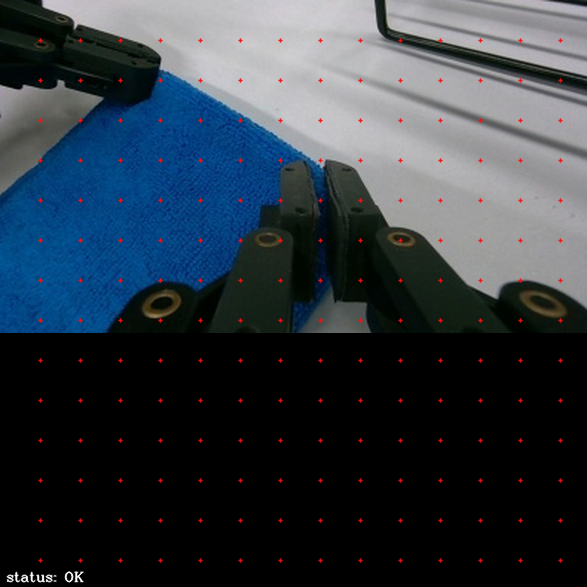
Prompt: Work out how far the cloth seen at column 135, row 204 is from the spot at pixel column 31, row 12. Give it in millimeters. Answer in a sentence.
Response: Taking depth into account, the cloth seen at column 135, row 204 and the spot at pixel column 31, row 12 are 107 mm apart.

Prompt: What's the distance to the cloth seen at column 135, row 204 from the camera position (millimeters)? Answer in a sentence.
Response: The depth of the cloth seen at column 135, row 204 is 121 mm.

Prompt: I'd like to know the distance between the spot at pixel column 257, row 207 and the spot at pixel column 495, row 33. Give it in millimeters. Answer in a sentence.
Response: The estimated distance from the spot at pixel column 495, row 33 to the spot at pixel column 257, row 207 is 121 mm.

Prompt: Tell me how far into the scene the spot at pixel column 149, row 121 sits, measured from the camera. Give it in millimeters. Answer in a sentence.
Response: The z-distance from the camera to the spot at pixel column 149, row 121 is 149 mm.

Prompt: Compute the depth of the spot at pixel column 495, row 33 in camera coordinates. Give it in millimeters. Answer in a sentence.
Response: The distance from the camera to the spot at pixel column 495, row 33 is 134 mm.

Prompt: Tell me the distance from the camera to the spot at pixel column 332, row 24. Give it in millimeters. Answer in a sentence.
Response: The camera sees the spot at pixel column 332, row 24 at a depth of 162 mm.

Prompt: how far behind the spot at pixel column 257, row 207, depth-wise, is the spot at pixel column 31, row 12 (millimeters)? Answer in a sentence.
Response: Taking the spot at pixel column 257, row 207 as the reference, the spot at pixel column 31, row 12 is farther away by 43 mm.

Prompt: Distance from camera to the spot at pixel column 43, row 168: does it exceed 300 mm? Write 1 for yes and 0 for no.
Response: 0

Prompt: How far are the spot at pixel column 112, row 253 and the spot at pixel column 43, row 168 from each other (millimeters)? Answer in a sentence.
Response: The direct distance between the spot at pixel column 112, row 253 and the spot at pixel column 43, row 168 works out to 83 mm.

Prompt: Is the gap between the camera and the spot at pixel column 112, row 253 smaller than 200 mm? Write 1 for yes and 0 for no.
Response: 1

